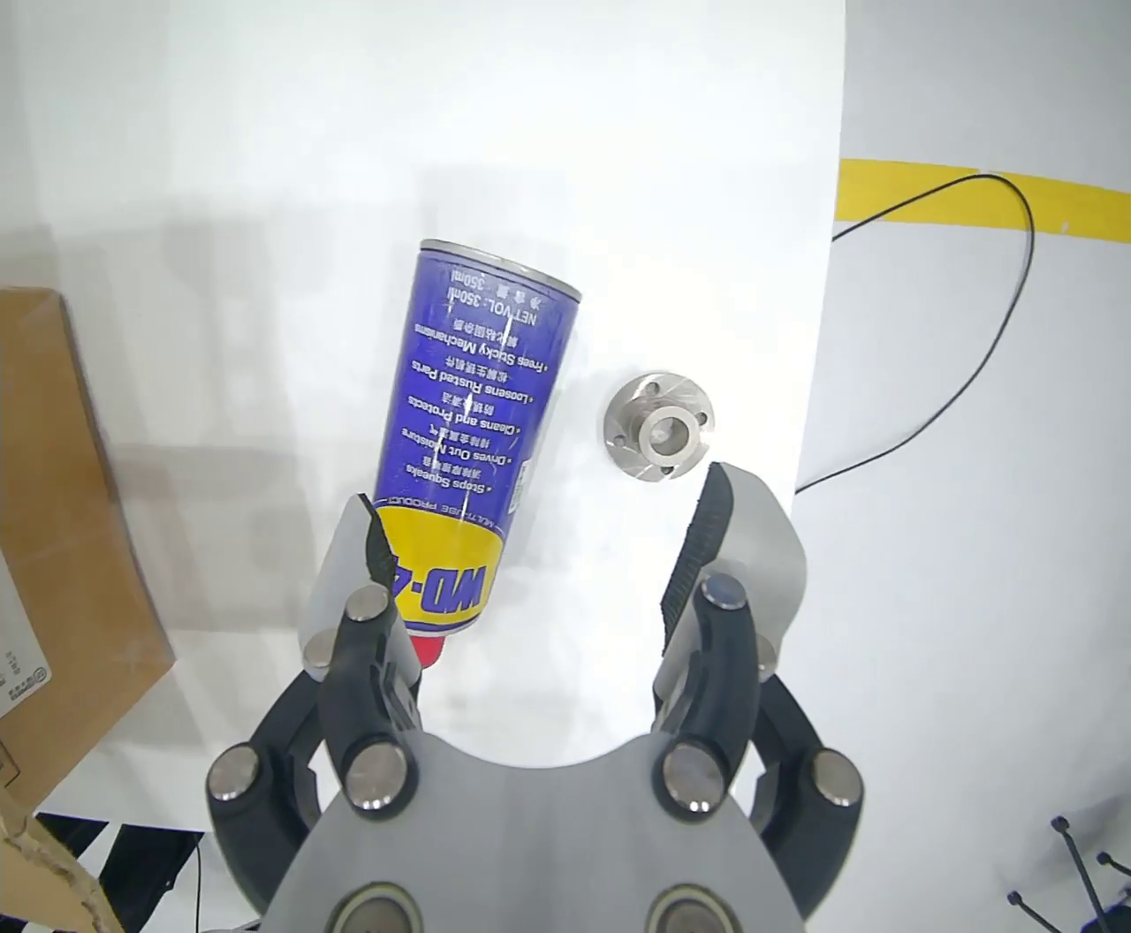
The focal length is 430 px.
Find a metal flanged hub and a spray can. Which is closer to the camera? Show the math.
Metal flanged hub: pixel (661, 419), depth ≈ 20.7 cm
Spray can: pixel (489, 325), depth ≈ 15.1 cm
Comparison: 15.1 < 20.7
Answer: spray can
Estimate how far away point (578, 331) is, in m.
0.216
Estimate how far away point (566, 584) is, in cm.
26.1
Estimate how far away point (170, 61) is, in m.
0.172
